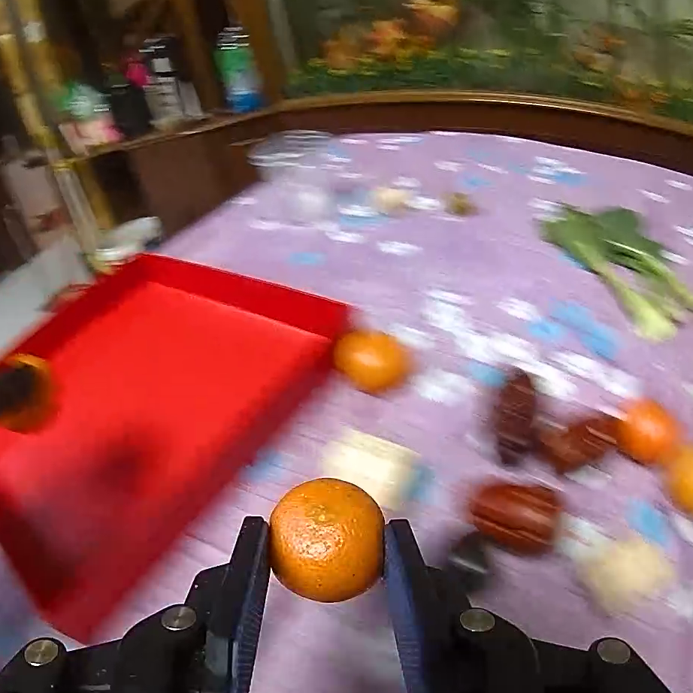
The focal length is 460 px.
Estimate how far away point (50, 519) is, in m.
0.230
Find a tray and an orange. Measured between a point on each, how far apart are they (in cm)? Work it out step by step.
Tray: at (179, 364), depth ≈ 30.6 cm
Orange: at (325, 528), depth ≈ 10.7 cm
Gap in the image plane ≈ 11.5 cm
Depth gap = 30.6 - 10.7 = 19.9 cm
Straight-line distance = √(gap in the image plane² + depth gap²) = √(11.5² + 19.9²) = 23.0 cm
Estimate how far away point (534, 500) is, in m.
0.168
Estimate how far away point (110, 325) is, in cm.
35.7
